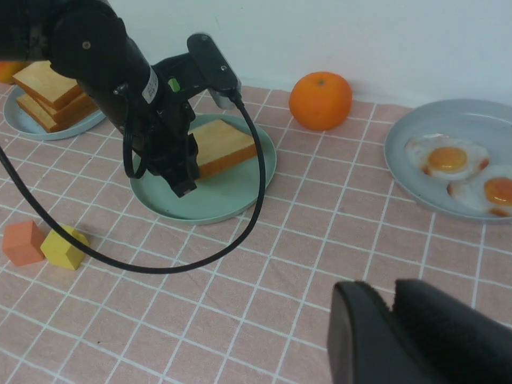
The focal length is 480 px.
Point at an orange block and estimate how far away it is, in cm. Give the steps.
Location: (23, 236)
Opposite edges: (2, 247), (43, 239)
Apparent size = √((43 - 2)² + (247 - 239)²) = 42 px
Actual size ≈ 4.6 cm
Depth = focal length × actual size / apparent size = 480 × 4.6 / 42 = 52.6 cm
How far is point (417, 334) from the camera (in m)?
0.096
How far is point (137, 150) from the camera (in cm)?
47.7
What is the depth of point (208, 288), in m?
0.508
